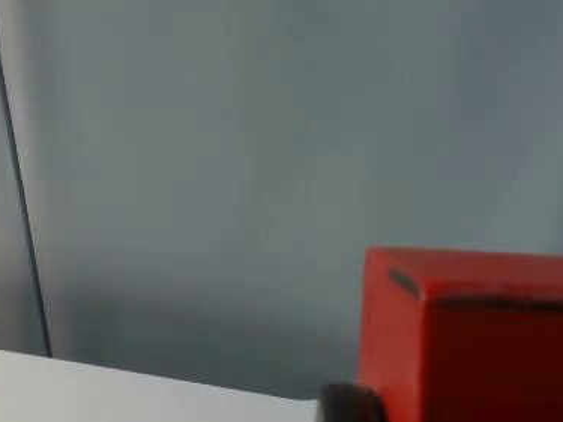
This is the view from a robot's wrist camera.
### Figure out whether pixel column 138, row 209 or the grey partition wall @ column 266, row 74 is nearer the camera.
the grey partition wall @ column 266, row 74

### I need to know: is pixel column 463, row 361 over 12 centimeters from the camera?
no

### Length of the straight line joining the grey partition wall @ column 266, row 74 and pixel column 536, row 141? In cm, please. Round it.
17 centimeters

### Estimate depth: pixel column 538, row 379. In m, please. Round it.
0.09 meters

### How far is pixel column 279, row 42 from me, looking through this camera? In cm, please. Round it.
57 centimeters

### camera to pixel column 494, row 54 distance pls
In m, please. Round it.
0.55 meters

